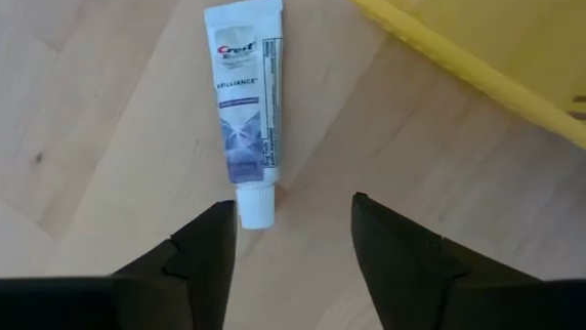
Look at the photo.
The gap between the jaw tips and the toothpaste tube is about 2.0 inches.
